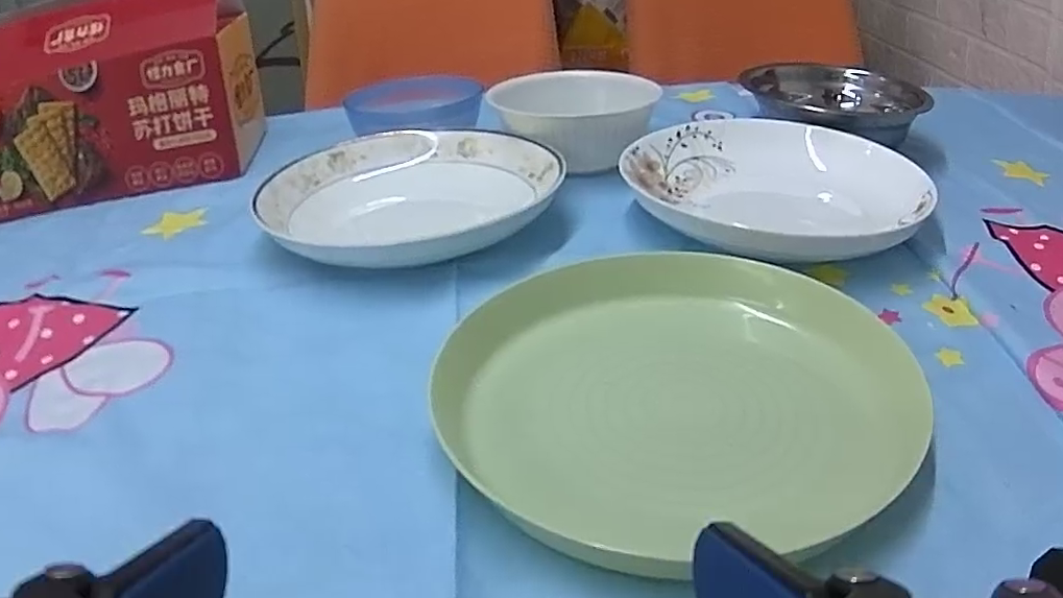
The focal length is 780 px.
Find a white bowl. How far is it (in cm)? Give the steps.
Location: (612, 116)
Endpoints: (502, 122), (648, 122)
Size in pixels = 648 - 502 = 146 px
Physical size: about 8.9 cm
Distance from the camera = focal length * physical size / size in pixels = 780 * 8.9 / 146 = 47.5 cm
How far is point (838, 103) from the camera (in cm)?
51.3
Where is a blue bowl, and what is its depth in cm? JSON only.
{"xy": [461, 111], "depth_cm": 50.1}
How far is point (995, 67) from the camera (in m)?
0.840
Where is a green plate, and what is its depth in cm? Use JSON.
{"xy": [624, 403], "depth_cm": 28.1}
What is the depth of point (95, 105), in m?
0.496
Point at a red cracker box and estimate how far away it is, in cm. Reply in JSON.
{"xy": [109, 92], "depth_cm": 49.2}
